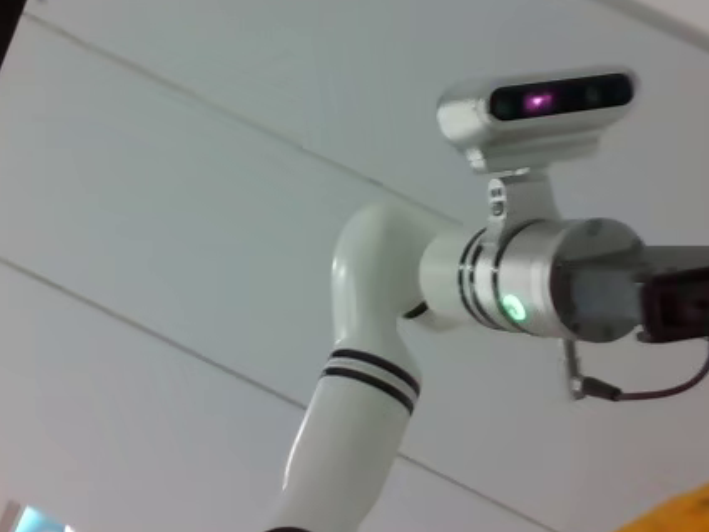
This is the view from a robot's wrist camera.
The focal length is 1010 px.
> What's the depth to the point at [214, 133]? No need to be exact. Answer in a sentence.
Seen from the camera, the point at [214, 133] lies at a depth of 137 cm.
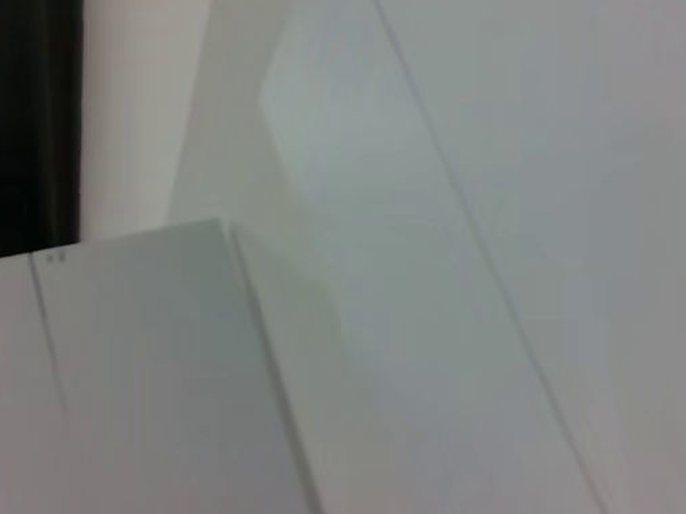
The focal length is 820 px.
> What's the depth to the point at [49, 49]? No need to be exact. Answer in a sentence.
Seen from the camera, the point at [49, 49] lies at a depth of 265 cm.
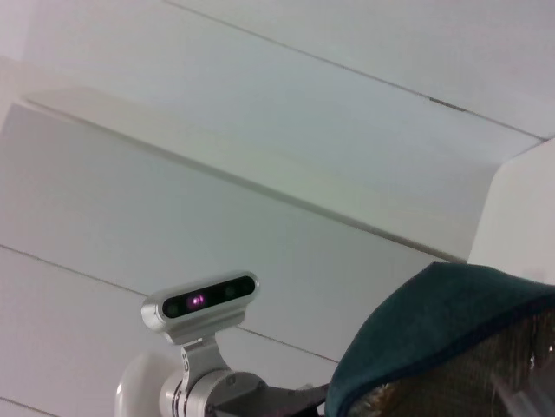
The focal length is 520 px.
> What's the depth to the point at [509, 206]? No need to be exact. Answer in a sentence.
Seen from the camera, the point at [509, 206] lies at a depth of 66 cm.
